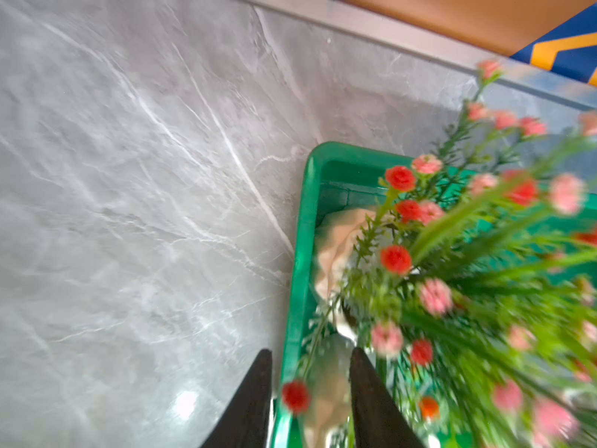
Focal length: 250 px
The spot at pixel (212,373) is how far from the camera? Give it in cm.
That's 22.4 centimetres.

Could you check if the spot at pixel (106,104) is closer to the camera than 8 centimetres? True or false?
false

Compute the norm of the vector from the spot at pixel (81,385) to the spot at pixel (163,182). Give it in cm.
That's roughly 16.5 centimetres.

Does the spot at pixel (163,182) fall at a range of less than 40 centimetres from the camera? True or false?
true

